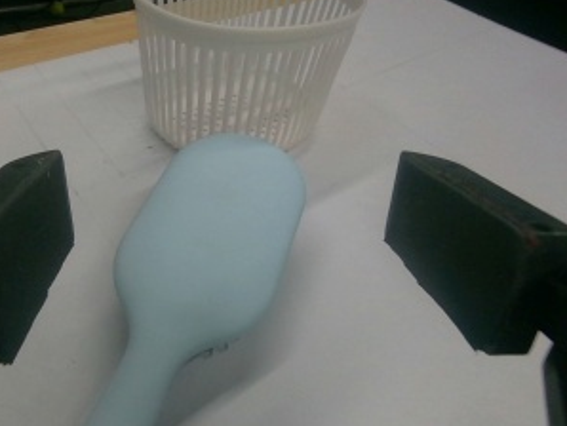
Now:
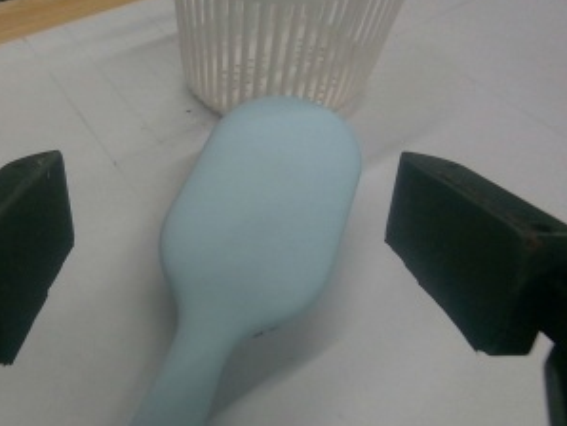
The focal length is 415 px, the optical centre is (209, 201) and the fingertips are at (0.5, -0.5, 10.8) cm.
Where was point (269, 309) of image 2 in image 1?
[218, 324]
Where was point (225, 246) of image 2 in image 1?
[177, 266]
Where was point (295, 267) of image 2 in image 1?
[243, 284]
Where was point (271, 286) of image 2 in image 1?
[219, 302]
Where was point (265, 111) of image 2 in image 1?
[220, 144]
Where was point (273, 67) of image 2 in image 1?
[227, 111]
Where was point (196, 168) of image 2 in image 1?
[153, 194]
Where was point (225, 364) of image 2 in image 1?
[172, 381]
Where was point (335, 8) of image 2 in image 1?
[281, 59]
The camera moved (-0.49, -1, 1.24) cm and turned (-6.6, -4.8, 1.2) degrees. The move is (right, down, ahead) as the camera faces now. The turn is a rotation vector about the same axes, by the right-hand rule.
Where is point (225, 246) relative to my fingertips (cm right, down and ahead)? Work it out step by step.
Match in image 1: (177, 266)
Lens distortion: small
With the camera's turn undone = (177, 266) rotated by (6.6, 4.8, -1.2) degrees = (213, 218)
Parallax in y = 218 − 246 = -28 px
Pixels from centre = 218 − 201 = 17 px
Depth = (focal length × move down − pixels from centre × move ahead) ÷ parallax = (415 × (-1) − 17 × 1.24) ÷ (-28) = (-415 − 21.08) ÷ (-28) = -436.08 ÷ (-28) = 15.6 cm
Right of the camera = (x − centre x) × depth ÷ focal length = (225 − 209) × 15.6 ÷ 415 = 0.6 cm
Down from the camera = (y − centre y) × depth ÷ focal length = (246 − 201) × 15.6 ÷ 415 = 1.7 cm
Offset = (right, down, depth) − fingertips = (0.6, 1.7, 15.6) − (0.5, -0.5, 10.8) = (0.1, 2.2, 4.8) cm
If I closed now, would that point be between the fingertips? no
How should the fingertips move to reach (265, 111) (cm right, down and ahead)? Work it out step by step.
Match in image 1: (220, 144)
Lens distortion: small, but there's too little parallax to triangulate reliably
Depth by eye ≈ 19.5 cm
Right of the camera = (x − centre x) × depth ÷ focal length = (265 − 209) × 19.5 ÷ 415 = 2.6 cm
Down from the camera = (y − centre y) × depth ÷ focal length = (111 − 201) × 19.5 ÷ 415 = -4.2 cm
Offset = (right, down, depth) − fingertips = (2.6, -4.2, 19.5) − (0.5, -0.5, 10.8) = (2.1, -3.7, 8.7) cm
If I closed now, would that point be between the fingertips? no
